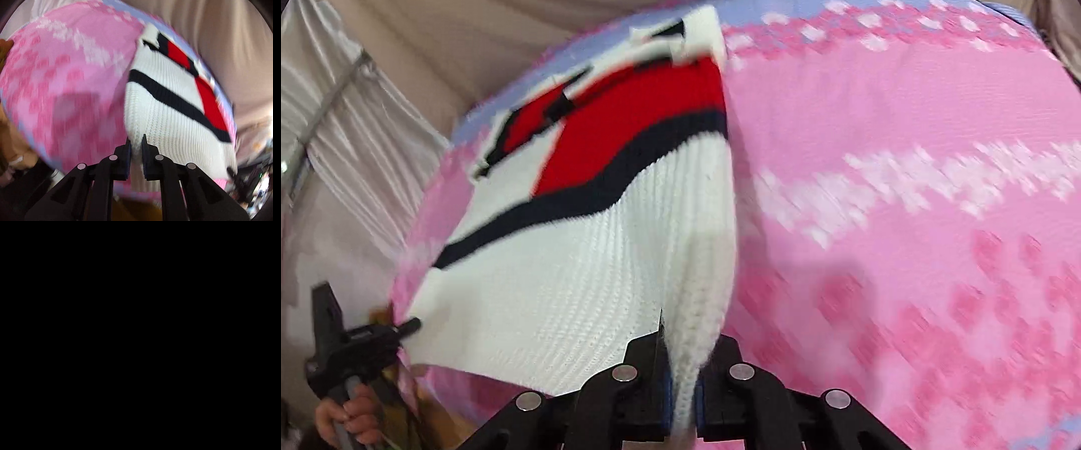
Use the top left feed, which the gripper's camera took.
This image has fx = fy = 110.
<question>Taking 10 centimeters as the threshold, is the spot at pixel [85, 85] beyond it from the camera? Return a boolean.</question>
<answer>true</answer>
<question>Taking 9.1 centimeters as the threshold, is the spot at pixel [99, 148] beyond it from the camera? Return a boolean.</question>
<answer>true</answer>
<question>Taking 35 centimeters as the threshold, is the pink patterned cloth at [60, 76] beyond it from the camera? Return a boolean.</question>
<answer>false</answer>
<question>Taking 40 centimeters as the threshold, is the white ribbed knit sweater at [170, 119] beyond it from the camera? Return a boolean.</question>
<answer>false</answer>
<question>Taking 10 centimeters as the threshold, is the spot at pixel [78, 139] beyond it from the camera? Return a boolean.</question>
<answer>true</answer>
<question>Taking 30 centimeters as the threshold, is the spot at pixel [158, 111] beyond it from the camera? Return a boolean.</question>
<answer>false</answer>
